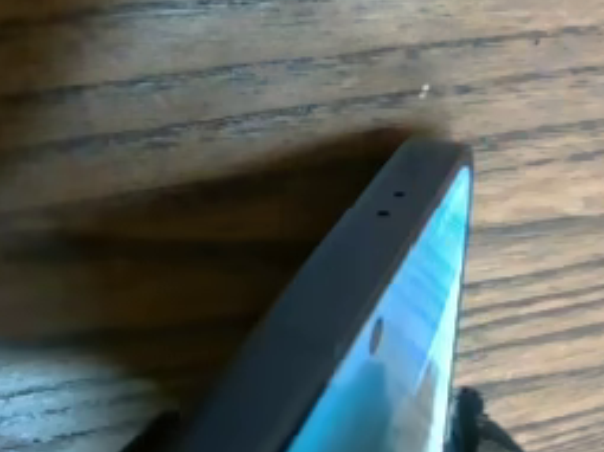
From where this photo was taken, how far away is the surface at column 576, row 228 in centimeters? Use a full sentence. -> Seen from the camera, the surface at column 576, row 228 lies at a depth of 11.7 cm.
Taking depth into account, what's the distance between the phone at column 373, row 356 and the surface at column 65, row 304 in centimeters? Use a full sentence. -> The direct distance between the phone at column 373, row 356 and the surface at column 65, row 304 works out to 4.1 cm.
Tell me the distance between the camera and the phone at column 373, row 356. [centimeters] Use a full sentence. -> From the lens, the phone at column 373, row 356 is about 7.4 cm away.
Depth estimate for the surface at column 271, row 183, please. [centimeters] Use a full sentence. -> The surface at column 271, row 183 appears at a camera distance of 9.5 cm.
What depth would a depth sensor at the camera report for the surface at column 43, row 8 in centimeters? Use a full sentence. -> The distance from the camera to the surface at column 43, row 8 is 7.7 cm.
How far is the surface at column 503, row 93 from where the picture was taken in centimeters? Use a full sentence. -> The camera is separated from the surface at column 503, row 93 by 10.0 cm.
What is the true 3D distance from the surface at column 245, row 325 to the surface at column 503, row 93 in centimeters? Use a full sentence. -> The segment joining the surface at column 245, row 325 and the surface at column 503, row 93 has a length of 4.6 cm.
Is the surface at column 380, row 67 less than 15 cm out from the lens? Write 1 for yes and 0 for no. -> 1
